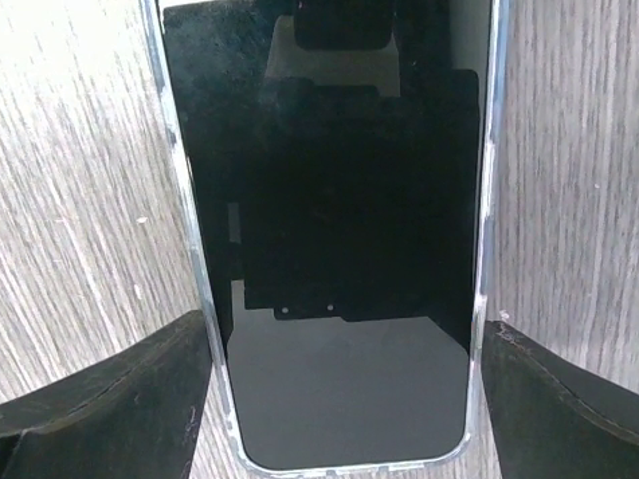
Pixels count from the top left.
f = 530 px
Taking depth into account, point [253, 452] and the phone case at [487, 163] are 11.0 centimeters apart.
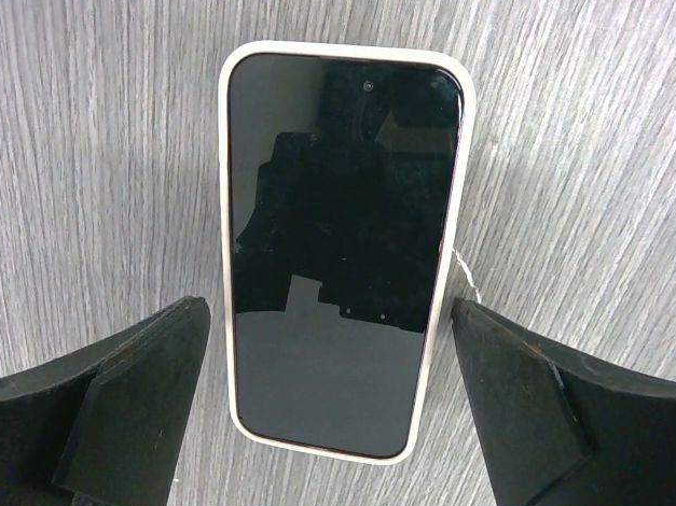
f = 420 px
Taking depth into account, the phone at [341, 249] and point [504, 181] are 5.6 centimeters apart.
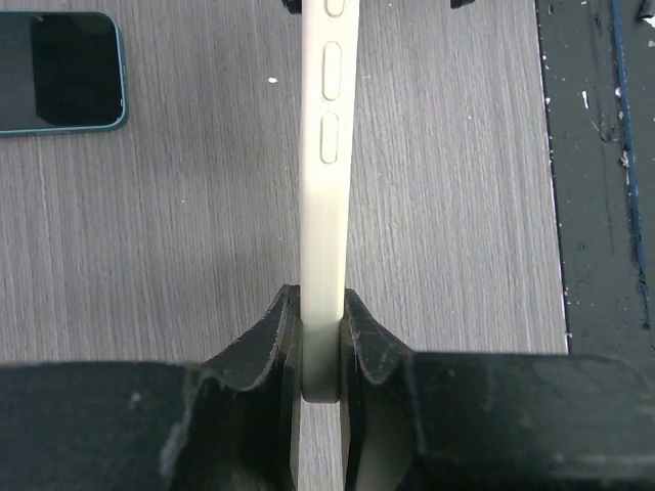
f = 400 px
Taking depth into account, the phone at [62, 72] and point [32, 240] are 10.1 centimeters apart.
